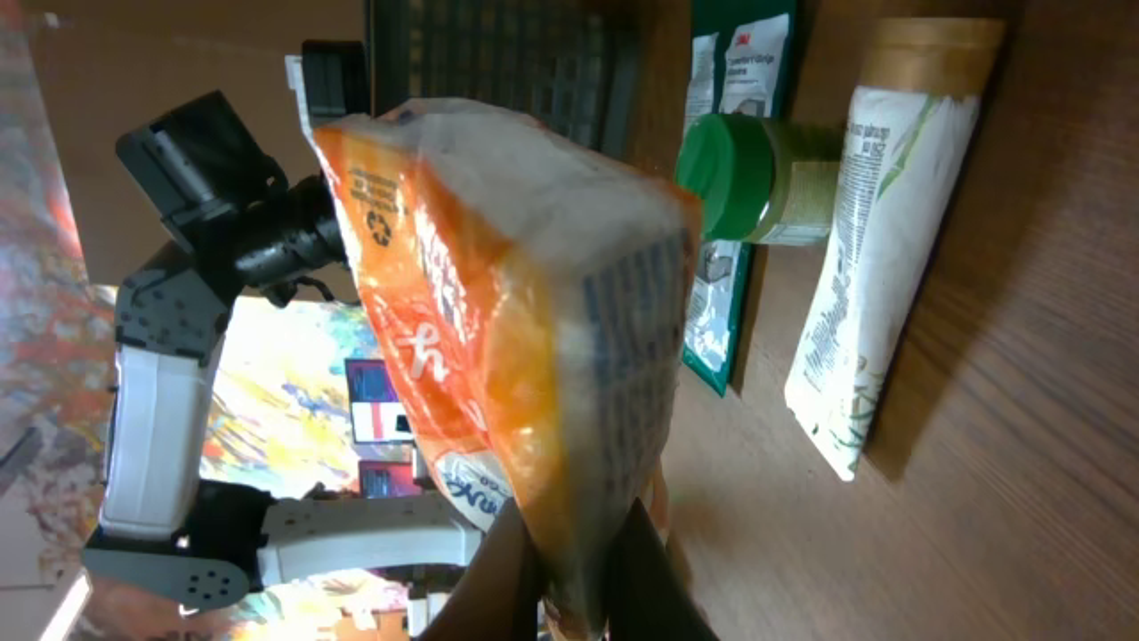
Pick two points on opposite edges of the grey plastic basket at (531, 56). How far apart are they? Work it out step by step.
Real size ≈ 27.9 cm
Opposite edges: (366, 38), (632, 86)
Apparent size = sqrt((632 - 366)^2 + (86 - 38)^2) = 270 px
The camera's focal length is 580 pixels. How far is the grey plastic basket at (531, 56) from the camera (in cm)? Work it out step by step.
Depth = focal length * real size / apparent size = 580 * 27.9 / 270 = 59.9 cm
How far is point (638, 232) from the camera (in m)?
0.070
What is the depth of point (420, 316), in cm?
9.7
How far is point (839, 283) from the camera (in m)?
0.285
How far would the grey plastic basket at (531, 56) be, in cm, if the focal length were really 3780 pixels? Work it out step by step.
Depth = focal length * real size / apparent size = 3780 * 27.9 / 270 = 390.6 cm
